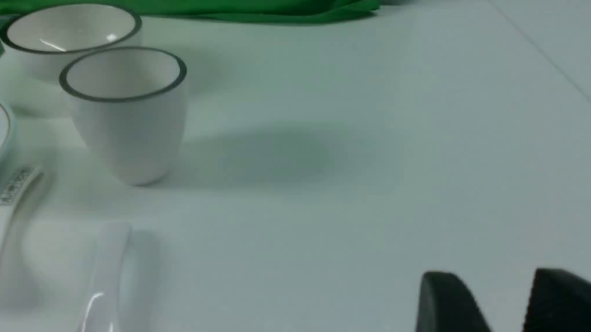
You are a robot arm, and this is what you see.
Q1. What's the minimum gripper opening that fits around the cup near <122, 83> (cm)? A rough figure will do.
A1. 7 cm

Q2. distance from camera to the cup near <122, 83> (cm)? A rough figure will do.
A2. 37 cm

